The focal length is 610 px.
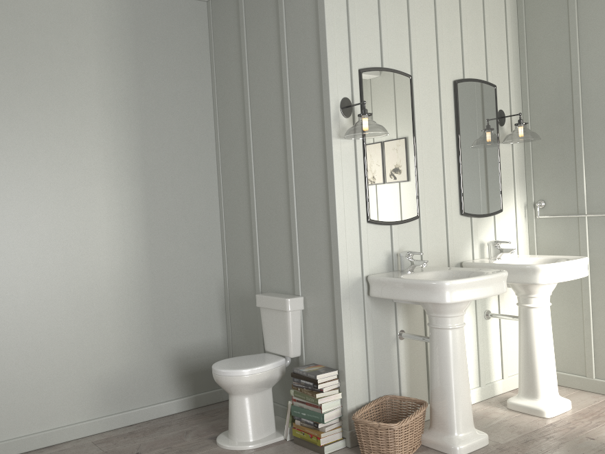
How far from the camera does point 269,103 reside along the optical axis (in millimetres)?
3633

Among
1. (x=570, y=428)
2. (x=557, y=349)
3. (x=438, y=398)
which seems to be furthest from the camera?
(x=557, y=349)

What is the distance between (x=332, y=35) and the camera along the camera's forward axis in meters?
3.23

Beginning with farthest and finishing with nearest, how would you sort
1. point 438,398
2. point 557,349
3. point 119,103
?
1. point 557,349
2. point 119,103
3. point 438,398

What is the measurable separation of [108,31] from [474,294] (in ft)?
8.57

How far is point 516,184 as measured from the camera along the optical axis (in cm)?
424

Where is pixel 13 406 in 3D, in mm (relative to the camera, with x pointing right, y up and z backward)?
(-1615, -1008, -3262)

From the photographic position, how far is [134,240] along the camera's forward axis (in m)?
3.74

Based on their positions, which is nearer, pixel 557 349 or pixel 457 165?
pixel 457 165

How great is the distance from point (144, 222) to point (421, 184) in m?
1.72

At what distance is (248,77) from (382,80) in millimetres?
862

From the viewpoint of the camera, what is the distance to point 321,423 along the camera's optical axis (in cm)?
318

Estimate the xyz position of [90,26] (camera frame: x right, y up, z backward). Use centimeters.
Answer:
(-128, 122, -358)

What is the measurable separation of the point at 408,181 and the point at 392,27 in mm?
885

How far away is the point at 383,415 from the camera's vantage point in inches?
134

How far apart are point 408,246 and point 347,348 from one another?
0.73 meters

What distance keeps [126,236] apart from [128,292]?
352 millimetres

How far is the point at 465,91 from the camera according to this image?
154 inches

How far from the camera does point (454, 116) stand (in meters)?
3.86

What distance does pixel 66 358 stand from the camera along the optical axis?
136 inches

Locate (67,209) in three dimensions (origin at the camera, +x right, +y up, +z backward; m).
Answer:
(-1.38, 0.10, -3.47)

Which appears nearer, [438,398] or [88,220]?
[438,398]

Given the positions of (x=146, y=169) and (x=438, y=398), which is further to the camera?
(x=146, y=169)
